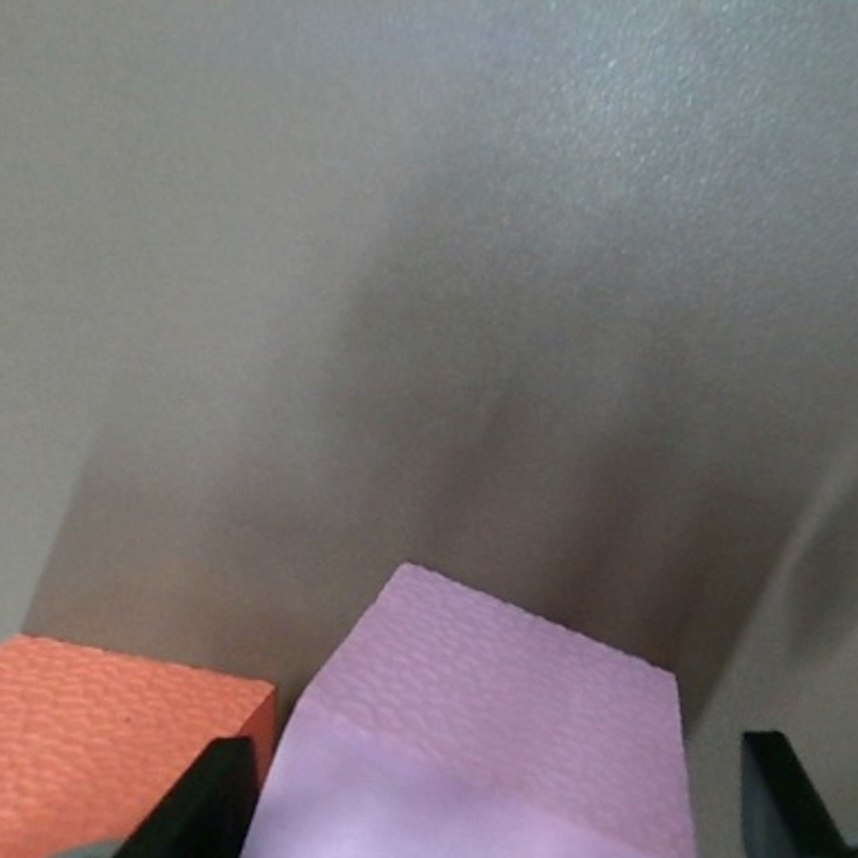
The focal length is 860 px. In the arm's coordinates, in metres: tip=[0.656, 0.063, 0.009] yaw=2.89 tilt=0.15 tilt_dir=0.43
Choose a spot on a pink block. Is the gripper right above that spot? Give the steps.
Pink block: at (476, 803)
Spot straight below the gripper: (502, 747)
Error right in the picture ≈ 0.005 m (as if seen from straight overhead; perspective puts the point's pixel left of the landing spot)
Error up in the picture ≈ 0.020 m (as if seen from straight overhead; perspective puts the point's pixel below the landing spot)
Picture right, in the arm's axes = (cos(yaw), sin(yaw)) = (cos(2.89), sin(2.89)) = (-0.969, 0.249)
Picture up, in the arm's axes = (-sin(yaw), cos(yaw)) = (-0.249, -0.969)
Move = error right × picture right + error up × picture up = 0.005 × (-0.969, 0.249) + 0.020 × (-0.249, -0.969) = (-0.010, -0.018) m
New position = tip + move = (0.656, 0.063) + (-0.010, -0.018) = (0.646, 0.045) m
Distance to move = √((-0.010)² + (-0.018)²) = 0.021 m
Lined up (within 0.02 m)? 0.021 ≥ 0.02, so no
